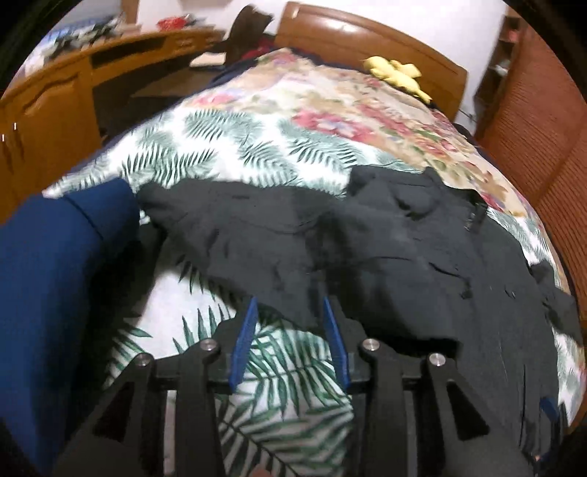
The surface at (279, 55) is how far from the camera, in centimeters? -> roughly 94.8 cm
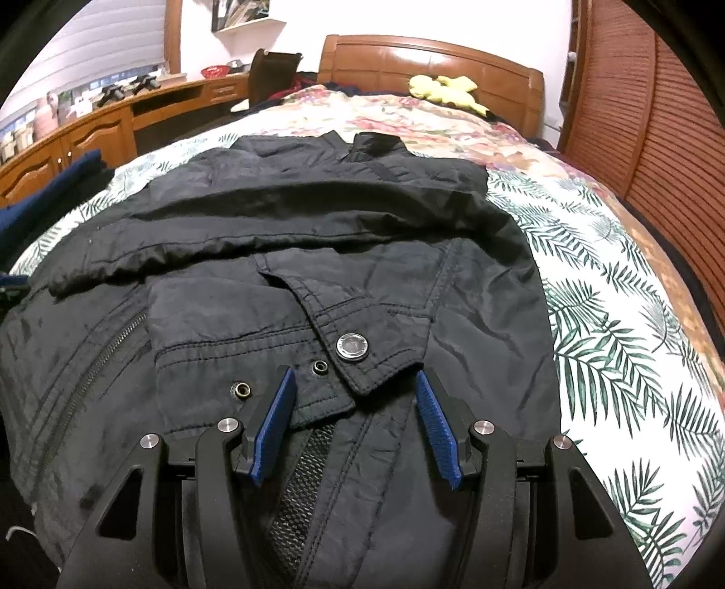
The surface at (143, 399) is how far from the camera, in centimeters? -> roughly 10.3 cm
